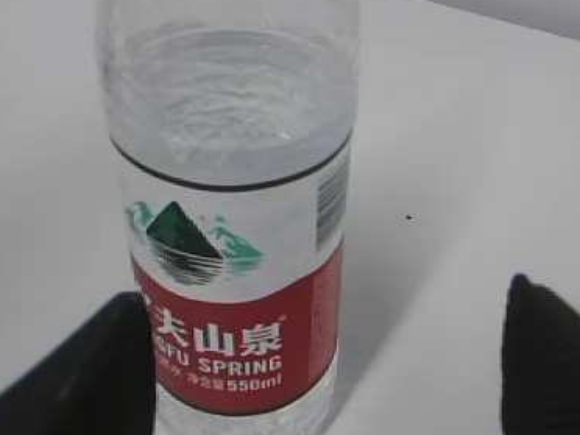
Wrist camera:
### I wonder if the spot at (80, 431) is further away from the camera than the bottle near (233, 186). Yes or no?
no

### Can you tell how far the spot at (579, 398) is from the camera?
8.9 cm

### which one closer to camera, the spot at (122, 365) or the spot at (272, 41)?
the spot at (122, 365)

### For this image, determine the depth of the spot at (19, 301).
31.7 cm

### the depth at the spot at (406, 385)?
28.5 cm

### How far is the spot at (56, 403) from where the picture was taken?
8.9 cm

